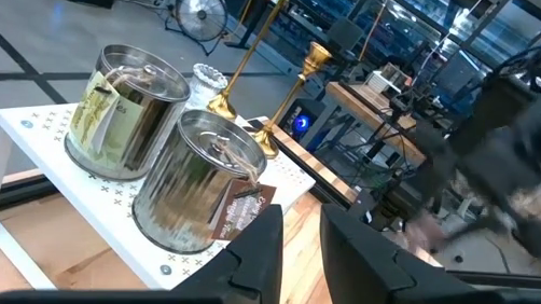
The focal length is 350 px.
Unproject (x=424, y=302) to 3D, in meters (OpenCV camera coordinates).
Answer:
(0.022, 0.021, 0.048)

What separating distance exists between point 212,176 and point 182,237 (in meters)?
0.07

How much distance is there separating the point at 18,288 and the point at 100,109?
0.20 metres

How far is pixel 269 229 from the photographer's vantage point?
0.09m

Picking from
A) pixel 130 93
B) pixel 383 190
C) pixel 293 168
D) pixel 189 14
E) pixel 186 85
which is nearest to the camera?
pixel 130 93

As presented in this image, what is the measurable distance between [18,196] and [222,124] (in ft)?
0.90

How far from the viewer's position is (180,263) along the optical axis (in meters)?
0.27

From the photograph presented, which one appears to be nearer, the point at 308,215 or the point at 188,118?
the point at 188,118

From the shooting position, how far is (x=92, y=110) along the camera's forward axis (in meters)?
0.27

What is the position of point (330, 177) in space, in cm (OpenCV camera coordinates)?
(17.4, 7.4, 101.6)

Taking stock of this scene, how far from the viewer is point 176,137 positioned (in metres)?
0.25

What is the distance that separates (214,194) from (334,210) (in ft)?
0.55

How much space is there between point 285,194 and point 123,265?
8.49 inches

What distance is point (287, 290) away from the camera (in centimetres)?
53.9

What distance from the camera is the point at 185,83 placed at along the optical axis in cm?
32.1

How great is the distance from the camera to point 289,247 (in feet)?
2.08

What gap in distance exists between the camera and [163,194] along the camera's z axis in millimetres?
263

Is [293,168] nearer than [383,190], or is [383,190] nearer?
[293,168]

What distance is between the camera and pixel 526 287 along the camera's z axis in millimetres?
668

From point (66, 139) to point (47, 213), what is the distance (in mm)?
166

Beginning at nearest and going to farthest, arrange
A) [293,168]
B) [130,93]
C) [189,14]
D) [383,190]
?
[130,93], [293,168], [383,190], [189,14]

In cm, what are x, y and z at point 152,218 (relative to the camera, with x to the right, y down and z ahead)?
(-9.3, 5.2, 27.3)

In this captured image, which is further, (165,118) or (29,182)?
(29,182)
